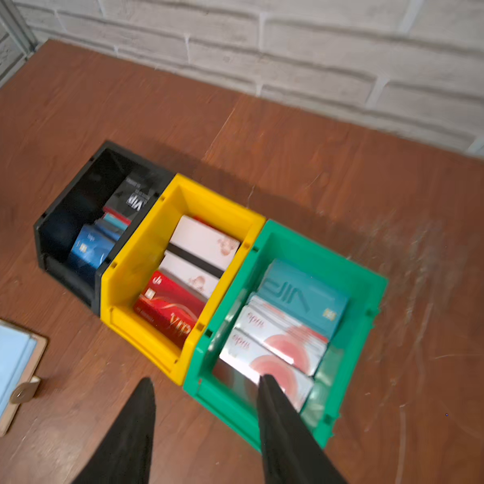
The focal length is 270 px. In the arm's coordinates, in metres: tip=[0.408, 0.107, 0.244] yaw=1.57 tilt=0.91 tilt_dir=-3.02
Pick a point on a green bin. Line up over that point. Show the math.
Green bin: pixel (282, 244)
Spot straight below the gripper: (239, 377)
Offset right in the picture ≈ 0.055 m
Offset up in the picture ≈ 0.119 m
Picture right, in the arm's axes = (cos(yaw), sin(yaw)) = (cos(1.57), sin(1.57)) = (0.001, 1.000)
Picture up, in the arm's axes = (-sin(yaw), cos(yaw)) = (-1.000, 0.001)
Move = offset right · picture right + offset up · picture up = 0.055 · (0.001, 1.000) + 0.119 · (-1.000, 0.001) = (-0.119, 0.055) m
New position = tip + move = (0.408, 0.107) + (-0.119, 0.055) = (0.289, 0.162) m
Distance to move = √((-0.119)² + 0.055²) = 0.131 m
Already lined up (within 0.02 m)? 0.131 ≥ 0.02, so no
